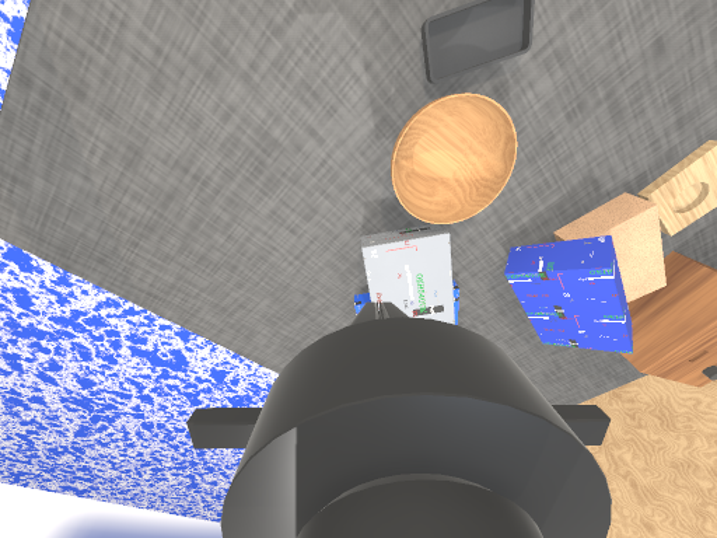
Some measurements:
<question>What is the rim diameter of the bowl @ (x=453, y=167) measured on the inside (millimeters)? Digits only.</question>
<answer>80</answer>
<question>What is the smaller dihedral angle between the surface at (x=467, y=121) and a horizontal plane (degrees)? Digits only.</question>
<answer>42</answer>
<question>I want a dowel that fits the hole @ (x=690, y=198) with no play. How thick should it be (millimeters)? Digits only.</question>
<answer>28</answer>
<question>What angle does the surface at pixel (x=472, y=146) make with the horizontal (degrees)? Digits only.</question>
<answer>37</answer>
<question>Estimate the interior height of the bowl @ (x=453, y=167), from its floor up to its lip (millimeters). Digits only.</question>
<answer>36</answer>
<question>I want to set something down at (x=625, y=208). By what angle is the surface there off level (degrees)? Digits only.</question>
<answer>90</answer>
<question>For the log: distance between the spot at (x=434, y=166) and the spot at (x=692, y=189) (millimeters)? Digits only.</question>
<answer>232</answer>
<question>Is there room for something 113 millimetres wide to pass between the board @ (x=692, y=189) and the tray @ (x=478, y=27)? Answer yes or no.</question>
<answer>yes</answer>
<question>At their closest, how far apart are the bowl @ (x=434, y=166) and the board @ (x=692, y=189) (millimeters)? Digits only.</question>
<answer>149</answer>
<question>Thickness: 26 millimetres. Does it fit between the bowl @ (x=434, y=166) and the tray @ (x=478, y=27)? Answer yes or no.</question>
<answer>no</answer>
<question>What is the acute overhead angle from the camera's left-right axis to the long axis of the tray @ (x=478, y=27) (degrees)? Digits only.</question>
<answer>16</answer>
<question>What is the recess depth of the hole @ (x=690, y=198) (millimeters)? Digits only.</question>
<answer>6</answer>
